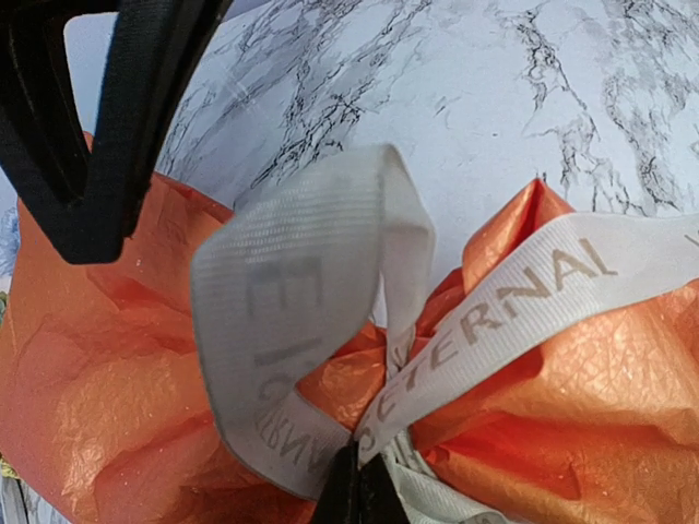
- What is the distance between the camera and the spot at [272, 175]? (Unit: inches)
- It's roughly 8.1 in from the lens.
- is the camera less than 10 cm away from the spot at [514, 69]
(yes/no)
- No.
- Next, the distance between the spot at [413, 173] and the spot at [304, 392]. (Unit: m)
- I get 0.113 m.
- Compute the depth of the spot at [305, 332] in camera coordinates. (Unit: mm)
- The camera is 71 mm from the spot at [305, 332].
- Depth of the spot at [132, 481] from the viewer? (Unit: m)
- Approximately 0.102 m.
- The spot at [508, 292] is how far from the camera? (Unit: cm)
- Roughly 6.4 cm from the viewpoint.
